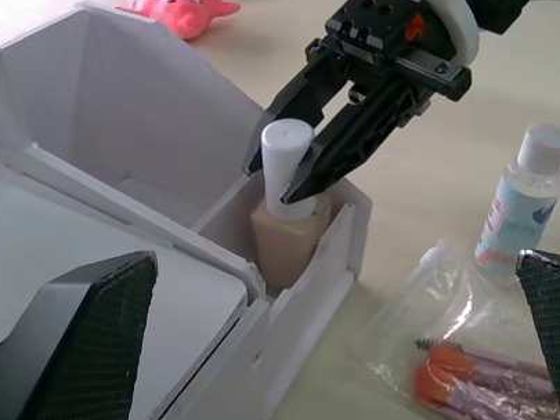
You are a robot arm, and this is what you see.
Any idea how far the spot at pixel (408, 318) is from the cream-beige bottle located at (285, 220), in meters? 0.10
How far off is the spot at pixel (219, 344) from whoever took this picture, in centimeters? 17
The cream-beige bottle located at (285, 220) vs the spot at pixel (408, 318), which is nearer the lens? cream-beige bottle located at (285, 220)
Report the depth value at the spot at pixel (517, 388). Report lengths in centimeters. 27
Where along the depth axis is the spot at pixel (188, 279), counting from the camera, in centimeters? 18
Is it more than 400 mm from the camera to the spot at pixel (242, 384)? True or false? False
